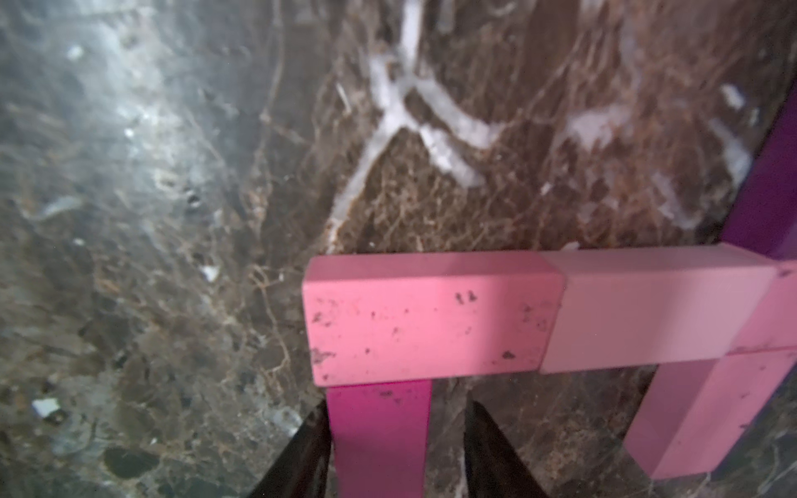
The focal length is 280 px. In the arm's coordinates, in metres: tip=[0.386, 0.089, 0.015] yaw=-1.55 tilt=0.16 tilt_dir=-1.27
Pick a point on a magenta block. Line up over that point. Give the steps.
Magenta block: pixel (379, 435)
Going straight down, the gripper lands at: (396, 415)
Gap right in the picture: about -0.007 m
Gap up in the picture: about 0.007 m (measured parallel to the ground, though from here the point appears below the landing spot)
Picture right, in the arm's axes = (cos(yaw), sin(yaw)) = (cos(-1.55), sin(-1.55)) = (0.021, -1.000)
Picture up, in the arm's axes = (-sin(yaw), cos(yaw)) = (1.000, 0.021)
Move = gap right * picture right + gap up * picture up = -0.007 * (0.021, -1.000) + 0.007 * (1.000, 0.021) = (0.007, 0.007) m
Goal = tip + move = (0.386, 0.089) + (0.007, 0.007) = (0.393, 0.096) m
Distance to move = sqrt(0.007^2 + 0.007^2) = 0.010 m
Lined up before the move (within 0.02 m)? 0.010 < 0.02, so yes
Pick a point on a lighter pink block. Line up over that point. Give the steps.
Lighter pink block: pixel (655, 311)
Going straight down, the gripper lands at: (396, 415)
Gap right in the picture: about 0.067 m
Gap up in the picture: about 0.043 m
Picture right, in the arm's axes = (cos(yaw), sin(yaw)) = (cos(-1.55), sin(-1.55)) = (0.021, -1.000)
Picture up, in the arm's axes = (-sin(yaw), cos(yaw)) = (1.000, 0.021)
Move = gap right * picture right + gap up * picture up = 0.067 * (0.021, -1.000) + 0.043 * (1.000, 0.021) = (0.044, -0.066) m
Goal = tip + move = (0.386, 0.089) + (0.044, -0.066) = (0.430, 0.023) m
Distance to move = sqrt(0.044^2 + (-0.066)^2) = 0.079 m
Lined up before the move (within 0.02 m)? 0.079 >= 0.02, so no
